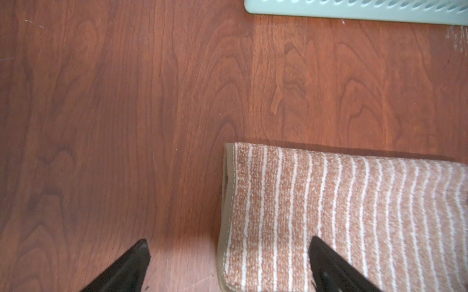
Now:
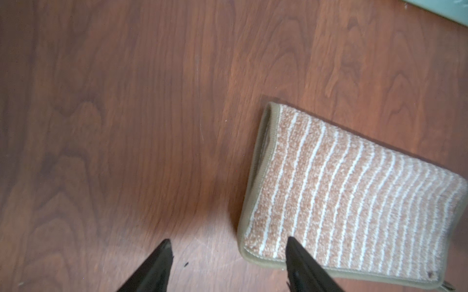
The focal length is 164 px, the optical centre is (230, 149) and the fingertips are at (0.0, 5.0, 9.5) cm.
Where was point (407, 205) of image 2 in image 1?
[408, 210]
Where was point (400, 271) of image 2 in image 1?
[425, 288]
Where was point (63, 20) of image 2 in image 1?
[49, 96]
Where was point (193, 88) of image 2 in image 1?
[146, 127]
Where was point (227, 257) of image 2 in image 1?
[187, 279]
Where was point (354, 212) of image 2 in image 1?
[342, 228]
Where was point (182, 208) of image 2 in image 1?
[140, 232]
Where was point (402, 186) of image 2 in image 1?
[390, 190]
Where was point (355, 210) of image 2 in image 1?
[342, 226]
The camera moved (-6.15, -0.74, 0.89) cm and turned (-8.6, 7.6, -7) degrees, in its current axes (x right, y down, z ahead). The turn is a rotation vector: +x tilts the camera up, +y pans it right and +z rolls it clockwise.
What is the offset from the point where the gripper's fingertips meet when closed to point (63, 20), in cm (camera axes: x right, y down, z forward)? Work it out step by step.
Match in image 1: (49, 96)
Lens distortion: small
Corrected for the turn = (49, 96) rotated by (8.6, -7.6, 7) degrees = (-15, 23)
Disparity in x = -15 - 63 = -78 px
Pixels from centre = -15 - 230 = -245 px
Depth = (focal length * move right - pixels from centre * move ahead) / disparity = (164 * (-6.15) - (-245) * 0.89) / (-78) = (-1008.6 - (-218.05)) / (-78) = -790.55 / (-78) = 10.1 cm
Right of the camera ≈ -10.3 cm
Down from the camera ≈ -7.4 cm
Offset = (right, down, depth) - fingertips = (-10.3, -7.4, 10.1) - (0.0, 5.0, 9.5) = (-10.3, -12.4, 0.6) cm
Is that point where the fingertips would close? no
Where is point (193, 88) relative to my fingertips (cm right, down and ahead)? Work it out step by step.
Match in image 1: (146, 127)
Lens distortion: small
Corrected for the turn = (146, 127) rotated by (8.6, -7.6, 7) degrees = (118, 85)
Disparity in x = 118 - 193 = -75 px
Pixels from centre = 118 - 230 = -112 px
Depth = (focal length * move right - pixels from centre * move ahead) / disparity = (164 * (-6.15) - (-112) * 0.89) / (-75) = (-1008.6 - (-99.68)) / (-75) = -908.92 / (-75) = 12.1 cm
Right of the camera ≈ -2.8 cm
Down from the camera ≈ -4.2 cm
Offset = (right, down, depth) - fingertips = (-2.8, -4.2, 12.1) - (0.0, 5.0, 9.5) = (-2.8, -9.2, 2.6) cm
Is that point where the fingertips would close? no
